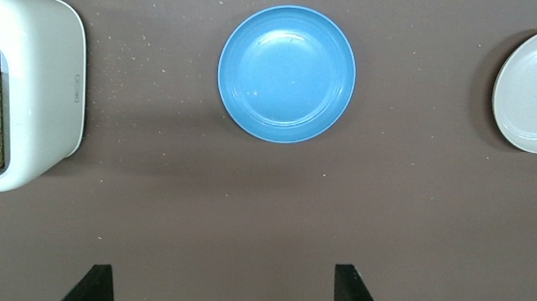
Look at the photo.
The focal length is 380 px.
### Using the white toaster as the baseline, is the blue plate seen at x=287, y=62 farther from the camera or closer to it?
A: closer B: farther
B

### right or left: which way should the white toaster be moved, in this photo, to come into line with the gripper?
A: left B: right
B

### Which way — left or right — should the gripper slide to avoid the blue plate seen at x=287, y=62?
A: left B: right
A

### To decrease the distance from the blue plate seen at x=287, y=62, which vertical direction in the image should the gripper take?
A: down B: up
B

